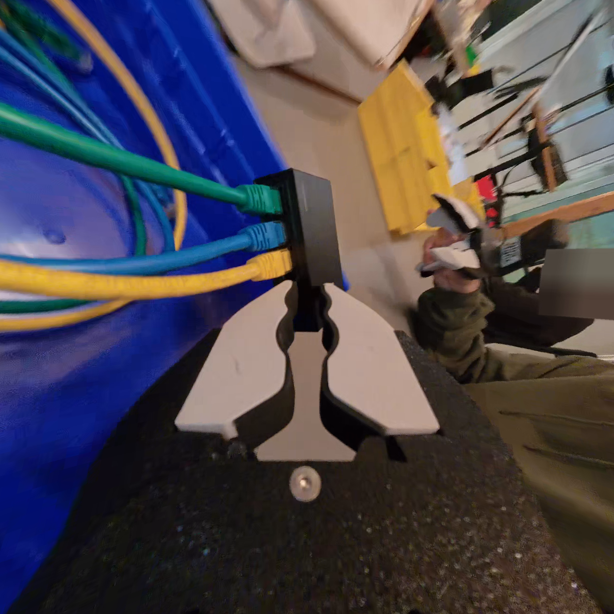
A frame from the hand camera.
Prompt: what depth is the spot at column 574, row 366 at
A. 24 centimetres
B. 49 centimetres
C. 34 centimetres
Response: B

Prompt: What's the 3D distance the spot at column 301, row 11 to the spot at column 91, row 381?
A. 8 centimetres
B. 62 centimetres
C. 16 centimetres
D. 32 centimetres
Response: B

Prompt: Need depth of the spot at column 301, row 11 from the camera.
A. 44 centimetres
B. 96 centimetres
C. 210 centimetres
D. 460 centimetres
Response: A

